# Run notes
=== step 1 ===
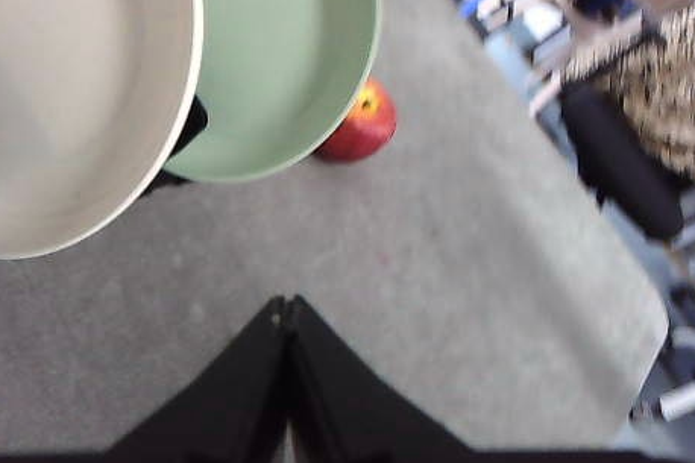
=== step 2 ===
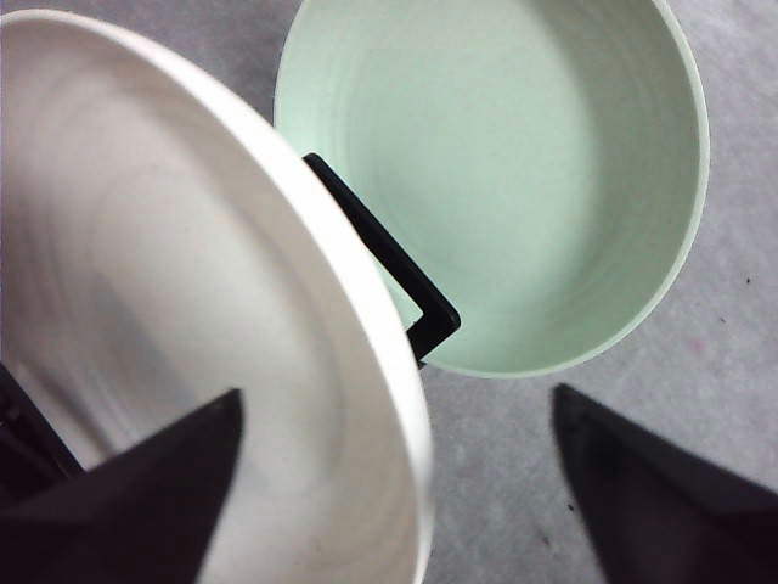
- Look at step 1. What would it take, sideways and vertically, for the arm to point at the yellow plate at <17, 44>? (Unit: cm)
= left by 13.0, then up by 1.6
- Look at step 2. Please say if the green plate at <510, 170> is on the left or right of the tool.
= right
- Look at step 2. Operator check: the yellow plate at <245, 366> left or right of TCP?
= left
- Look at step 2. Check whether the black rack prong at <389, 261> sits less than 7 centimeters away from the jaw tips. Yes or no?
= no
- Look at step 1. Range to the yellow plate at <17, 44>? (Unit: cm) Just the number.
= 33.4
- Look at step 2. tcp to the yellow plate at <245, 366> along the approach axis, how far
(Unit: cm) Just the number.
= 2.7
